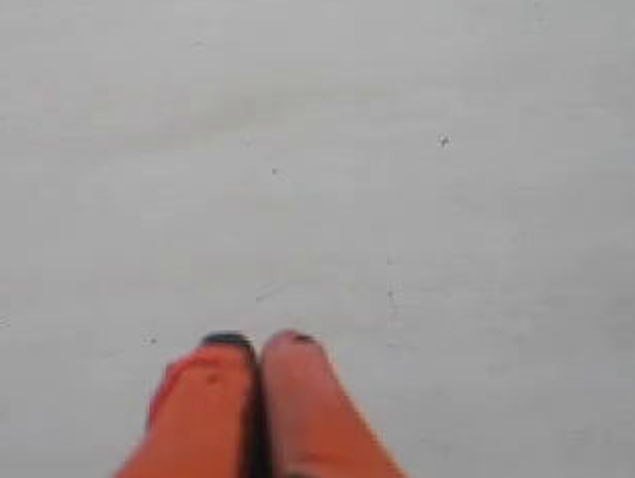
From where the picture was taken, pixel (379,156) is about 48.1 cm away.
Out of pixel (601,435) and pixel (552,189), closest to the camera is pixel (601,435).
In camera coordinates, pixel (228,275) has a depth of 41.4 cm.
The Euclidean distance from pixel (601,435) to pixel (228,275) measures 15.3 cm.
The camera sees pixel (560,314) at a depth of 39.5 cm.
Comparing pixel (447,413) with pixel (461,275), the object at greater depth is pixel (461,275).
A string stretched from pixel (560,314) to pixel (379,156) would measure 12.5 cm.
